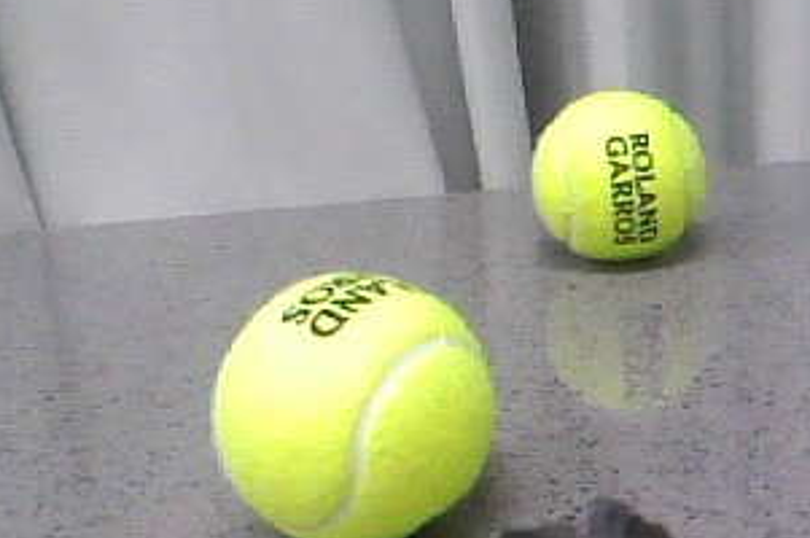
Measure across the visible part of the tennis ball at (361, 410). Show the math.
Actual span ≈ 6.7 cm
Edge pixels: (213, 410), (493, 410)
Apparent span = 493 - 213 = 280 px
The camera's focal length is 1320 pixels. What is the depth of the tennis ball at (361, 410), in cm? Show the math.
Distance from the camera = focal length * actual span / apparent span = 1320 * 6.7 / 280 = 31.6 cm
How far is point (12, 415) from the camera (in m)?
0.438
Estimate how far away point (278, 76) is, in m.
0.640
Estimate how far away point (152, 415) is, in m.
0.428
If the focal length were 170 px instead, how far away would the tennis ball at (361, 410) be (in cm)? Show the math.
Distance from the camera = focal length * actual span / apparent span = 170 * 6.7 / 280 = 4.1 cm
